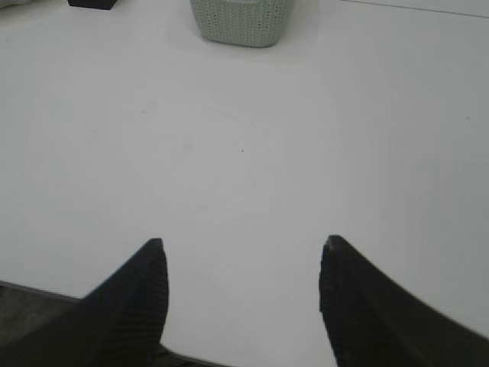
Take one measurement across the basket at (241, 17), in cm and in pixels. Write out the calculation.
Physical span ~ 13.1 cm
Opposite edges: (196, 24), (286, 24)
Apparent span = 286 - 196 = 90 px
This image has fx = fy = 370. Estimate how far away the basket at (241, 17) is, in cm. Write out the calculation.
Distance from the camera = focal length * physical span / apparent span = 370 * 13.1 / 90 = 53.9 cm
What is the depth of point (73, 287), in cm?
33.8
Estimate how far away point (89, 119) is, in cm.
46.6
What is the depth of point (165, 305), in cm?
11.3
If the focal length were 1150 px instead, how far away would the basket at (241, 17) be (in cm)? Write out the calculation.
Distance from the camera = focal length * physical span / apparent span = 1150 * 13.1 / 90 = 167.4 cm
